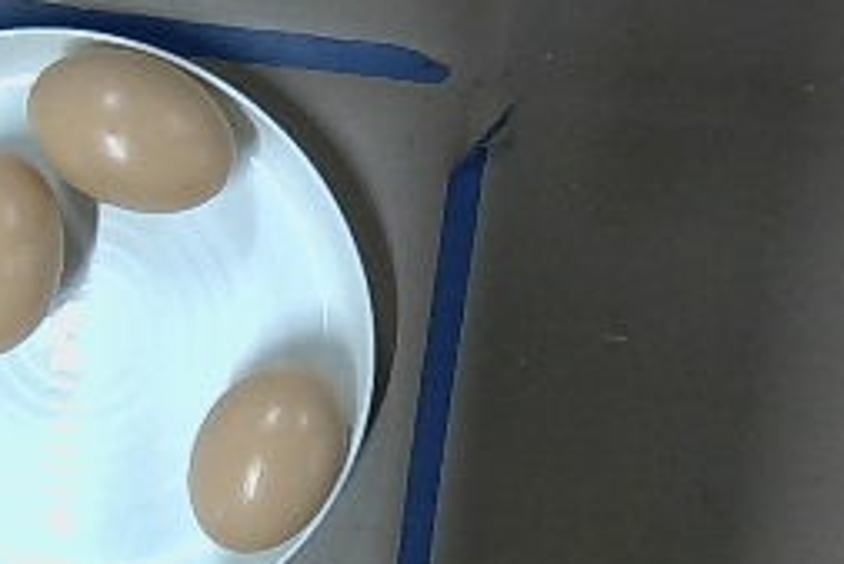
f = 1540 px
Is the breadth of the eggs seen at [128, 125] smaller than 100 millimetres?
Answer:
Yes
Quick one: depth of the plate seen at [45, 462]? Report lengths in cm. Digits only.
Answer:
47.1
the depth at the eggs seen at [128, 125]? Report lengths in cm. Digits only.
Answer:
41.2
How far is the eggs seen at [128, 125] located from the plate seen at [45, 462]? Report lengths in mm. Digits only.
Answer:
118
